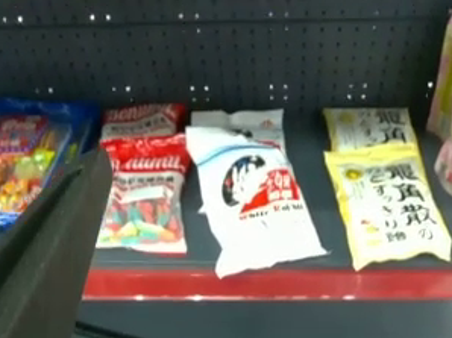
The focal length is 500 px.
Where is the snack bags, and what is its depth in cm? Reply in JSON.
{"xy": [246, 190], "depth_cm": 60.3}
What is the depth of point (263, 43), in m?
0.674
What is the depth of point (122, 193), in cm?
61.8
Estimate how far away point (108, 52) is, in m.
0.681
